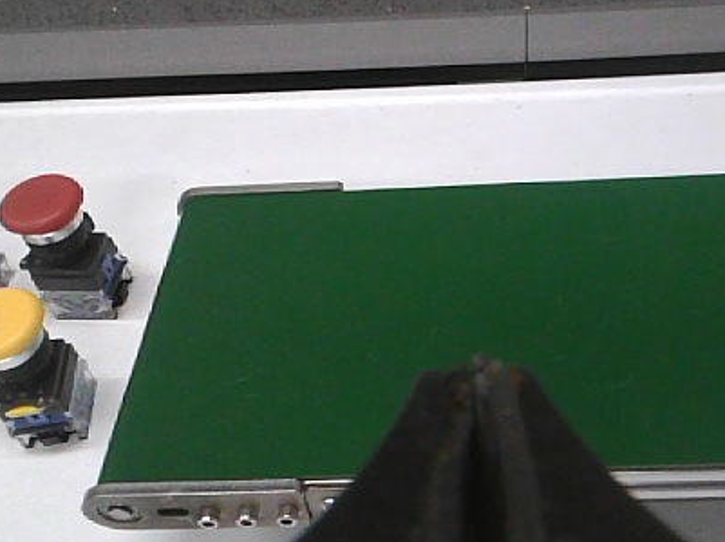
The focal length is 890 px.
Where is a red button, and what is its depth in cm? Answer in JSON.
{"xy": [42, 205], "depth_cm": 41.7}
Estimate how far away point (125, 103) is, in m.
0.587
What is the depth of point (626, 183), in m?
0.418
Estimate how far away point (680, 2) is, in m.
0.542
